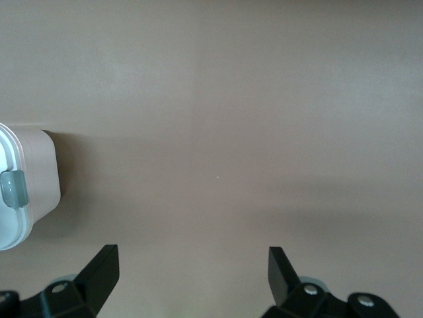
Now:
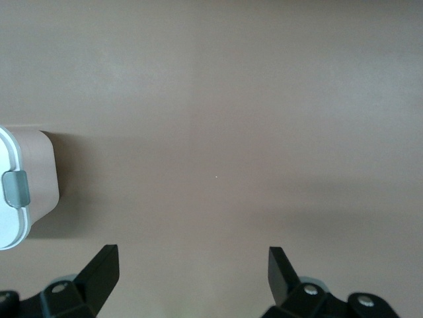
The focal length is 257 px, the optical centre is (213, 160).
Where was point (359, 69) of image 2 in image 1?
[362, 71]
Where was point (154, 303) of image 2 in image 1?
[155, 303]
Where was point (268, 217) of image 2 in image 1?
[269, 218]
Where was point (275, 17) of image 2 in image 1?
[277, 18]
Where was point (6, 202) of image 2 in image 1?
[5, 202]
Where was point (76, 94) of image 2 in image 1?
[78, 93]
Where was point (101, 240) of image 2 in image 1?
[101, 240]
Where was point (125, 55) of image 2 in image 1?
[127, 55]
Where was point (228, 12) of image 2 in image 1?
[230, 13]
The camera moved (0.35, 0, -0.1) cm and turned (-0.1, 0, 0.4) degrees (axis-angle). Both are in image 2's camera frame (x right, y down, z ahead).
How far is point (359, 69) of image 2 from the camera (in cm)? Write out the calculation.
In image 1: (362, 71)
Lens distortion: small
With the camera's turn undone = (362, 71) rotated by (0.1, 0, -0.4) degrees = (361, 69)
Shift in x = 361 - 359 = 2 px, too small to triangulate
Estimated depth ≈ 54.0 cm
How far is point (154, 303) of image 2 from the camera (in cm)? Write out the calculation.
In image 1: (155, 303)
Lens distortion: small
With the camera's turn undone = (155, 303) rotated by (0.1, 0, -0.4) degrees = (156, 303)
Shift in x = 156 - 154 = 2 px, too small to triangulate
Estimated depth ≈ 64.2 cm
